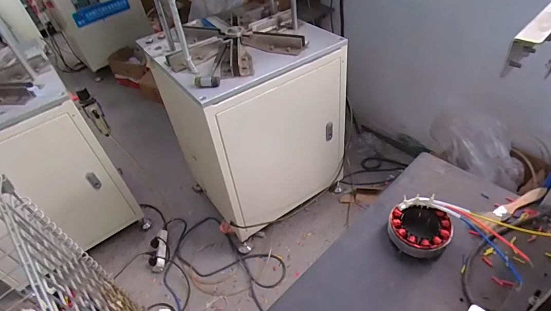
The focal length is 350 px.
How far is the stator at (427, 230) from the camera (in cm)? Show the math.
Edge pixels: (388, 215), (458, 215)
Actual size ≈ 10.6 cm
Size in the image = 458 - 388 = 70 px
Distance from the camera = focal length · actual size / size in the image = 350 · 10.6 / 70 = 53.0 cm
